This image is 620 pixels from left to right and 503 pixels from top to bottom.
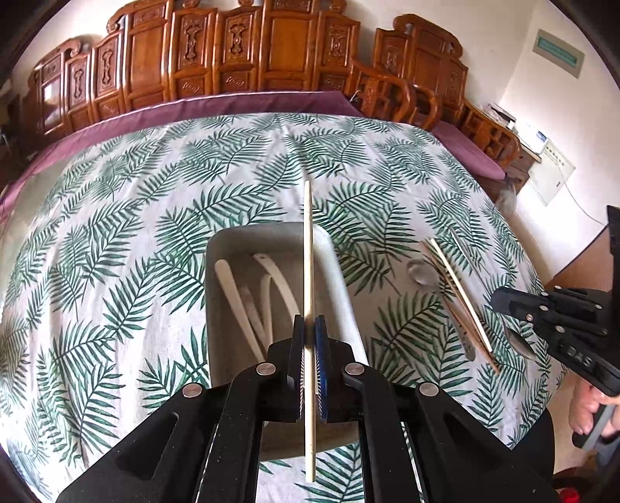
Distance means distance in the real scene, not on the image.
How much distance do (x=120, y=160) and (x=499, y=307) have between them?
0.642m

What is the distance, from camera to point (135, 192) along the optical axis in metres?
0.306

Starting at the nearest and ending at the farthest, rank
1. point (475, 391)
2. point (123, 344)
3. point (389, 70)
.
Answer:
point (123, 344), point (475, 391), point (389, 70)

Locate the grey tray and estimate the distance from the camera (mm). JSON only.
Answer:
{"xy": [341, 279], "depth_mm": 213}

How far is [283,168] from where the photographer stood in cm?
37.8

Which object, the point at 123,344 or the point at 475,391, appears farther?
the point at 475,391

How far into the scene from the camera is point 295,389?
7.1cm

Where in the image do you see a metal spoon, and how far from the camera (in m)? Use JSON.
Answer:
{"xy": [422, 273], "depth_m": 0.302}

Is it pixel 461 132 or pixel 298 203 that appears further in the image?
pixel 461 132

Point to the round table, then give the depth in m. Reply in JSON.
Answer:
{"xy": [116, 217], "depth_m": 0.275}

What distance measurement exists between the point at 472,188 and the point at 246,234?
21.88 inches

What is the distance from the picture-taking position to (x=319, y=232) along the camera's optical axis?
0.241 metres

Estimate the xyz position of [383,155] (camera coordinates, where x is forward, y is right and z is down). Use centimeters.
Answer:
(46.3, 16.1, -23.4)

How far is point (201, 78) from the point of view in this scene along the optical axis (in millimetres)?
790

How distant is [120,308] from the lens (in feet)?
0.683

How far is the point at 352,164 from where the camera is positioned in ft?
1.367

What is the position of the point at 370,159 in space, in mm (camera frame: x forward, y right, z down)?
(441, 124, -212)

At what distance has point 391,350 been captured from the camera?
23.7 centimetres

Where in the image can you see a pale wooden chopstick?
(308,248)

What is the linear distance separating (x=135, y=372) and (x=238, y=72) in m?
1.214

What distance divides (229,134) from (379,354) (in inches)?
18.90
